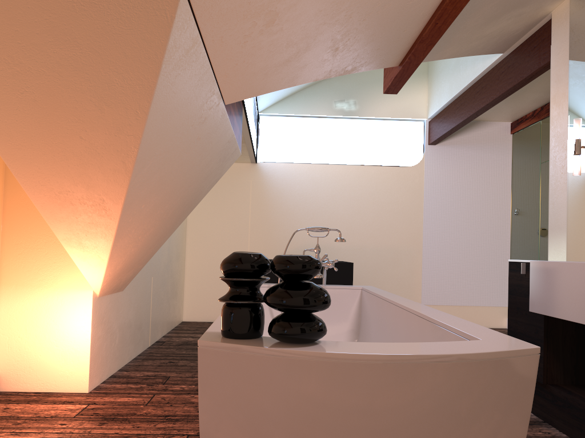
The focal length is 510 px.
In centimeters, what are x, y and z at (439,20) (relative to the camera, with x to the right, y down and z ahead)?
(74, -110, 256)

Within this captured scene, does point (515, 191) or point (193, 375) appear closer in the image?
point (193, 375)

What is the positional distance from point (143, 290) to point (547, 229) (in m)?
4.08

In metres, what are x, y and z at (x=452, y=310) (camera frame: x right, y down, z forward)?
(1.92, 0.86, 6.09)

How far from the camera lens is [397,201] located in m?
6.10

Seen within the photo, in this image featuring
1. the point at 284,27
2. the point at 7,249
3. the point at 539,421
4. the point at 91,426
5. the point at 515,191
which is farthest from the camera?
the point at 515,191

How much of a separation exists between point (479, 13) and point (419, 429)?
2.57m

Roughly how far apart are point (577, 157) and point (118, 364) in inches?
127

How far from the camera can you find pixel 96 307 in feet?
9.98

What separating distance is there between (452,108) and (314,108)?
165 cm

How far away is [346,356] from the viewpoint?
106cm

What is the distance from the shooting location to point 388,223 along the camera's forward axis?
6083 millimetres

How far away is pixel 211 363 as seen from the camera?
1.16 metres

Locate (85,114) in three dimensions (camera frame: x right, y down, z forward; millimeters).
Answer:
(-711, -429, 1743)

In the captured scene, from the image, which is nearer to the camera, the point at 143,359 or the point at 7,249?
the point at 7,249

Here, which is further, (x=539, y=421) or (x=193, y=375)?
(x=193, y=375)

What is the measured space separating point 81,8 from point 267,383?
1.14 meters

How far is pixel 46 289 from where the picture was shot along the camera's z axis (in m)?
2.97

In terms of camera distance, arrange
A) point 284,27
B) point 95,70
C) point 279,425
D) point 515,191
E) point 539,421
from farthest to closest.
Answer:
point 515,191
point 539,421
point 284,27
point 95,70
point 279,425

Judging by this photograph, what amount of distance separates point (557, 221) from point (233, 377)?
281 cm

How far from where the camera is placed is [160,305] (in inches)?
187

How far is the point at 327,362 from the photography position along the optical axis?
3.49ft

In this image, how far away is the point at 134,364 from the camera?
372cm
